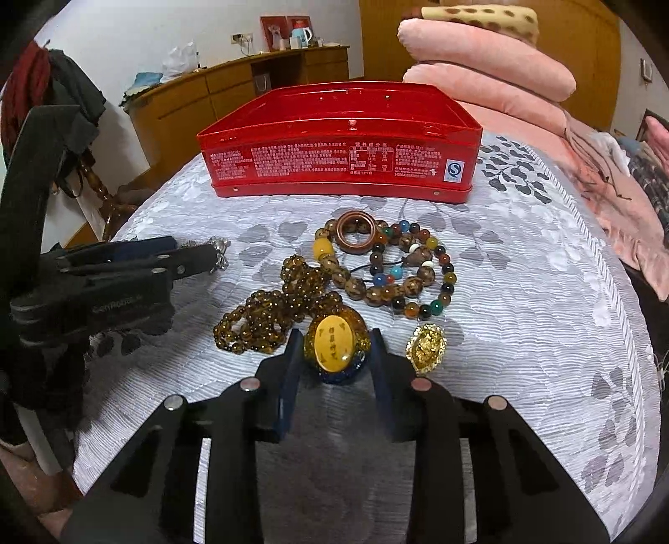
Prompt: Depth check: is the bed at pixel <523, 293> in front of the amber pendant at pixel <335, 341> from the camera's point of view? Write 1 for yes and 0 for no.
Response: 0

Prompt: Pick the nearer of the spot at pixel <349, 279> and the spot at pixel <246, 168>.
Response: spot at pixel <349, 279>

Prompt: Work out how much farther the red tin at pixel <343, 168> lies from the camera than the spot at pixel <238, 392> does. Use inches.
Response: 4.7

Prompt: Identify the one closer to the camera: the spot at pixel <279, 286> or the spot at pixel <381, 73>.
Response: spot at pixel <279, 286>

Prompt: Tell me the distance between the red tin at pixel <343, 168> and the amber pendant at pixel <335, 341>. Use inches.
Response: 5.5

Prompt: Estimate how far from the lens the spot at pixel <154, 322> is. Use inches.
Response: 5.5

Prompt: If you stretched a string from the spot at pixel <154, 322> straight to the bed at pixel <523, 293>, how long would it be, in inches?
Response: 9.6

Prompt: camera to the spot at pixel <321, 175> distance pls
Use inches.
Response: 7.8

